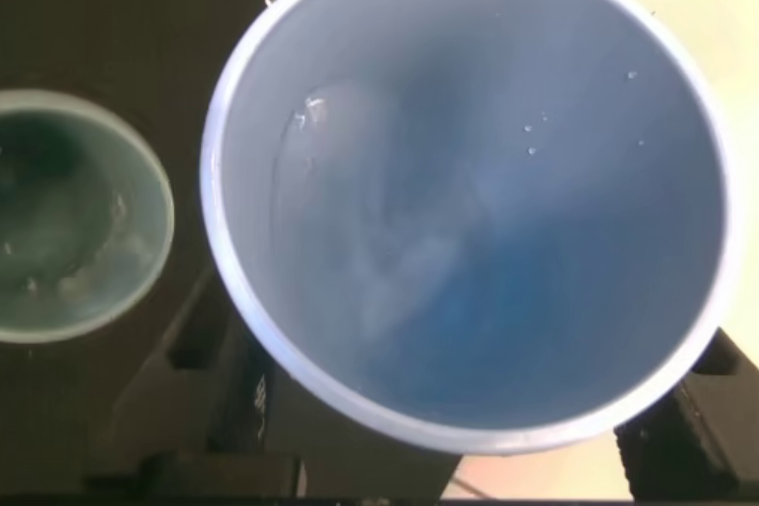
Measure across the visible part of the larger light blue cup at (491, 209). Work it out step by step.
Actual size ≈ 8.0 cm
Opposite edges: (204, 209), (728, 209)
Apparent size = 728 − 204 = 524 px
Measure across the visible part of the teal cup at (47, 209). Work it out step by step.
Actual size ≈ 7.4 cm
Opposite edges: (47, 92), (47, 341)
Apparent size = 341 − 92 = 249 px
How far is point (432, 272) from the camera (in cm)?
13.6
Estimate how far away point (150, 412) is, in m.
0.069
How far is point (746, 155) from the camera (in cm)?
39.7
